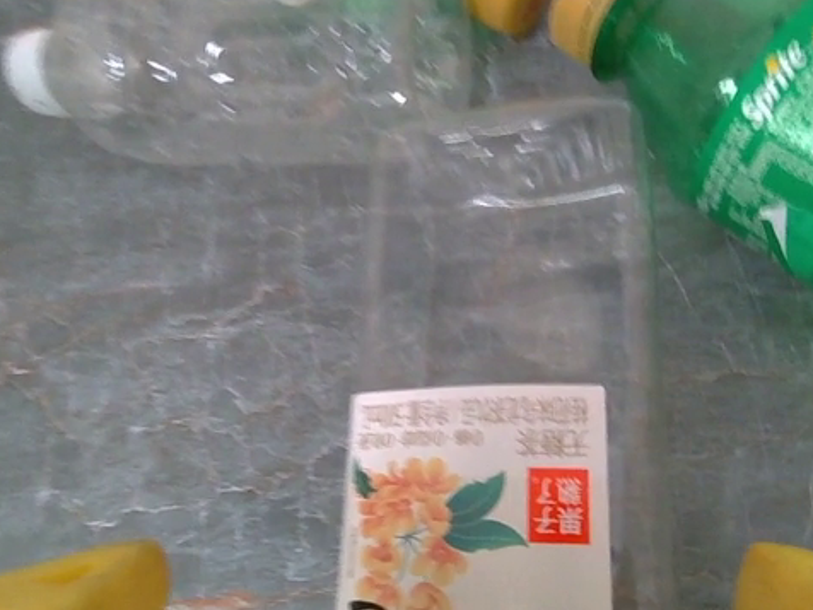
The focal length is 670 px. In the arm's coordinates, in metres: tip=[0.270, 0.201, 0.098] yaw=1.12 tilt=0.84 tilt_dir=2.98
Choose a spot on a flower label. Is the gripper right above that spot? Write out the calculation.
Flower label: at (489, 571)
Where the gripper would land: (509, 571)
Offset right in the image ~ -0.004 m
Offset up in the image ~ 0.000 m
Image right, in the arm's axes = (cos(yaw), sin(yaw)) = (cos(1.12), sin(1.12)) = (0.436, 0.900)
Image up, in the arm's axes = (-sin(yaw), cos(yaw)) = (-0.900, 0.436)
Move = offset right * image right + offset up * image up = -0.004 * (0.436, 0.900) + 0.000 * (-0.900, 0.436) = (-0.002, -0.004) m
New position = tip + move = (0.270, 0.201) + (-0.002, -0.004) = (0.268, 0.197) m
Distance to move = sqrt((-0.002)**2 + (-0.004)**2) = 0.004 m
Lined up (within 0.02 m)? 0.004 < 0.02, so yes
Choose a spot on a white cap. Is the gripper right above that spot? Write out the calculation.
White cap: at (31, 72)
Where the gripper would land: (509, 571)
Offset right in the image ~ -0.165 m
Offset up in the image ~ 0.160 m
Image right, in the arm's axes = (cos(yaw), sin(yaw)) = (cos(1.12), sin(1.12)) = (0.436, 0.900)
Image up, in the arm's axes = (-sin(yaw), cos(yaw)) = (-0.900, 0.436)
Move = offset right * image right + offset up * image up = -0.165 * (0.436, 0.900) + 0.160 * (-0.900, 0.436) = (-0.216, -0.079) m
New position = tip + move = (0.270, 0.201) + (-0.216, -0.079) = (0.054, 0.122) m
Distance to move = sqrt((-0.216)**2 + (-0.079)**2) = 0.230 m
Lined up (within 0.02 m)? 0.230 >= 0.02, so no
